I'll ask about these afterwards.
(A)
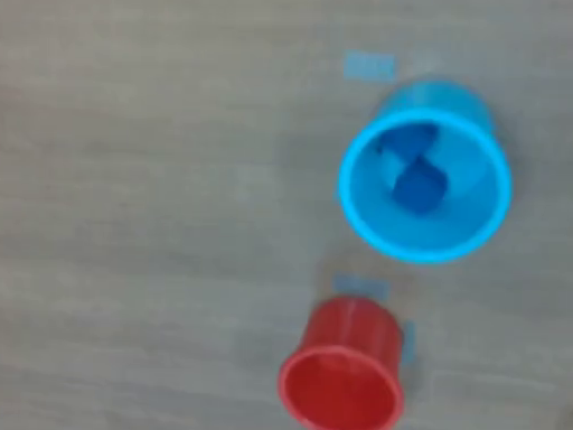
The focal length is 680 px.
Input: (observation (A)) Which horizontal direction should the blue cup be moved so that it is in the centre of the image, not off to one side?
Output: left
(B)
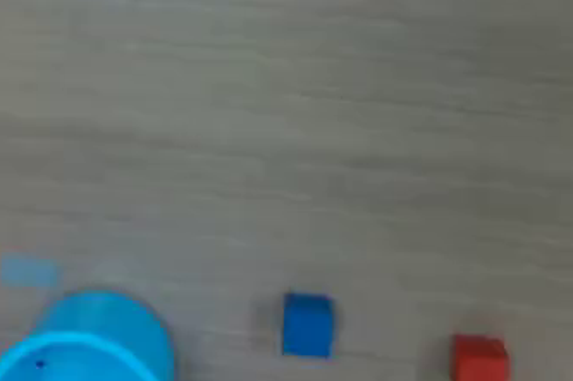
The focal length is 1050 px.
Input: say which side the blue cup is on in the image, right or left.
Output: left
